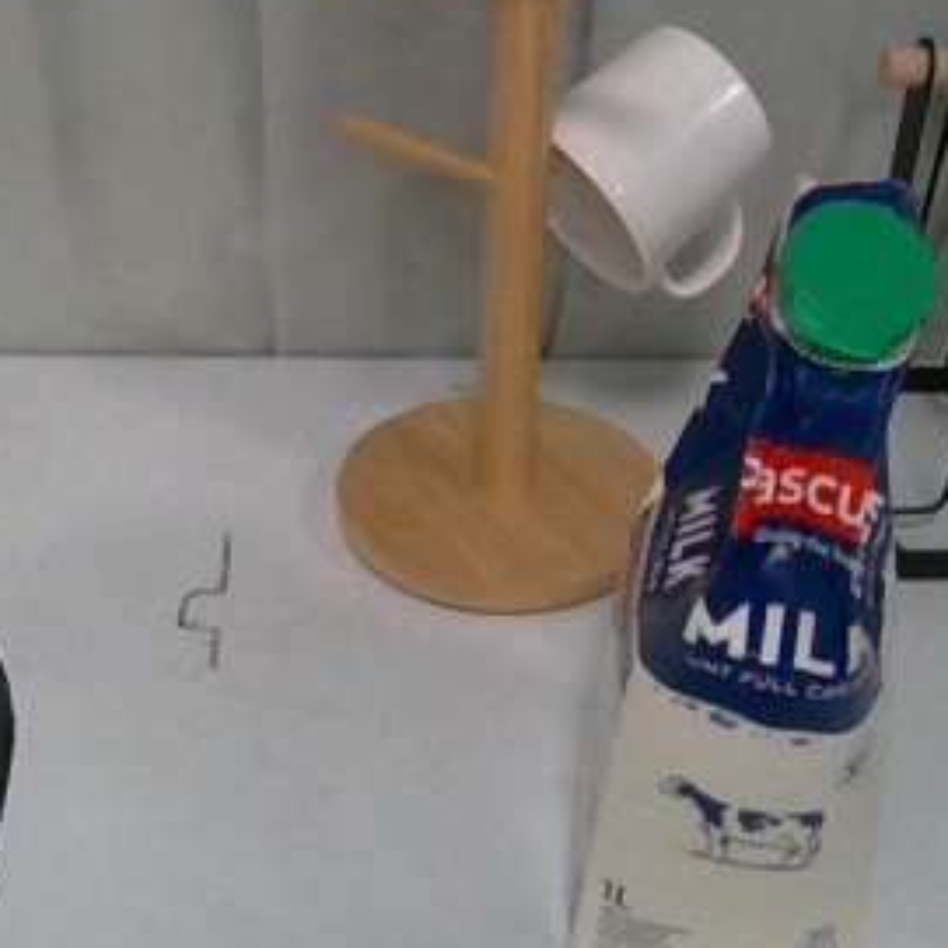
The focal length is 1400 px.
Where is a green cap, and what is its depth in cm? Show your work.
Pixel: (855, 292)
Endpoints: (778, 281), (935, 281)
Size in pixels = 935 - 778 = 157 px
Physical size: about 3.0 cm
Distance from the camera = focal length * physical size / size in pixels = 1400 * 3.0 / 157 = 26.8 cm
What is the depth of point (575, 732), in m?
0.444
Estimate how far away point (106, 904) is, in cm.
38.6
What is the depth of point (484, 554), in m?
0.497
